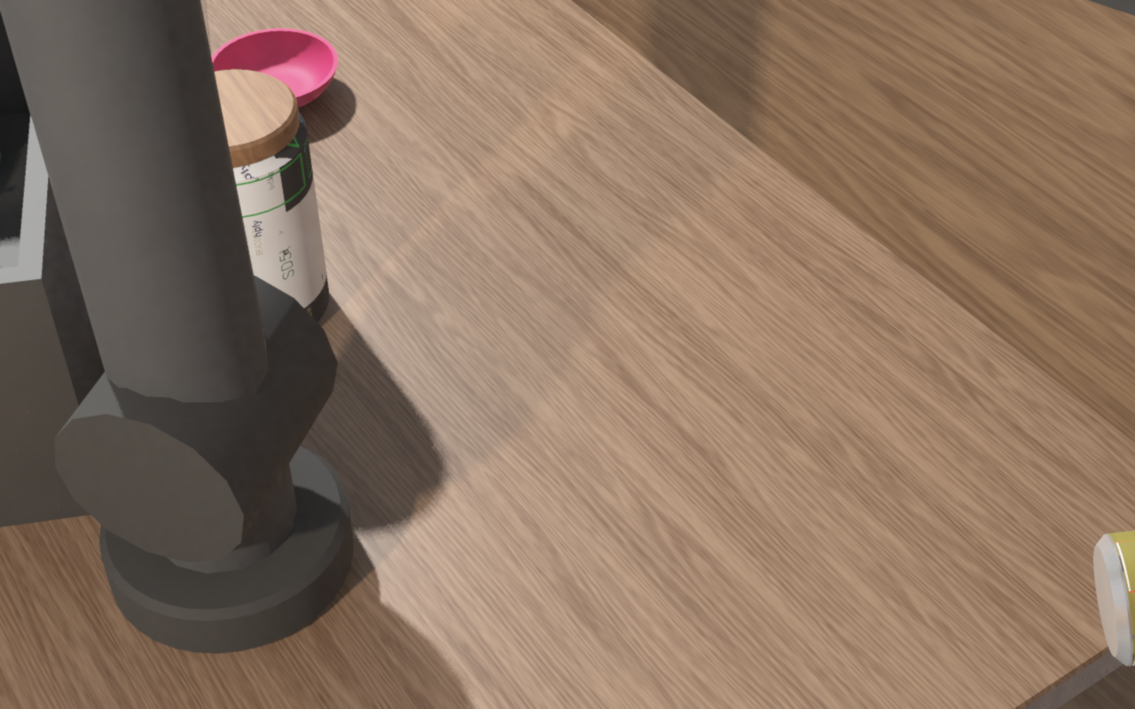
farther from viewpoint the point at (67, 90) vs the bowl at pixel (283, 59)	the bowl at pixel (283, 59)
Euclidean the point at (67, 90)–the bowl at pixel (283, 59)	23.3 inches
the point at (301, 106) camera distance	46.9 inches
